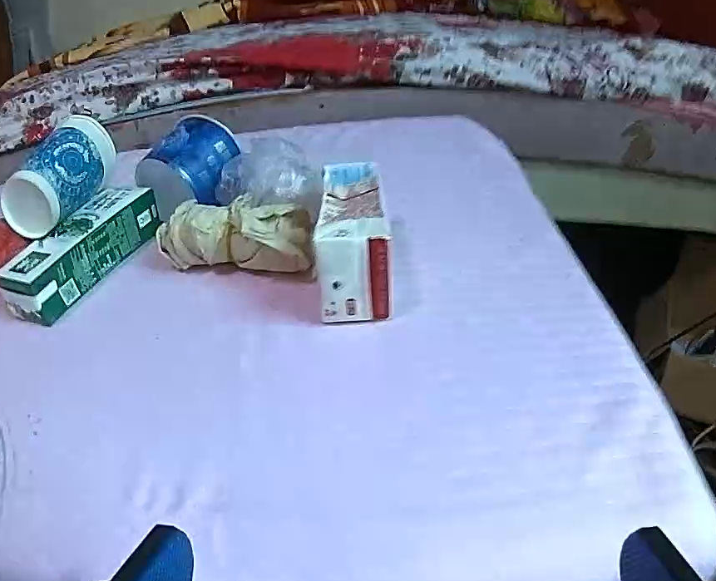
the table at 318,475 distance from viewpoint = 19.3 cm
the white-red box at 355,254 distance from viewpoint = 24.6 cm
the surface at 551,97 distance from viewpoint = 62.2 cm
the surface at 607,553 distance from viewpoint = 15.3 cm
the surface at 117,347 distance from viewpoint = 27.5 cm
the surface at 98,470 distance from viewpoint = 20.2 cm
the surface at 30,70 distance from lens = 118.6 cm
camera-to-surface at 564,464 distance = 18.5 cm
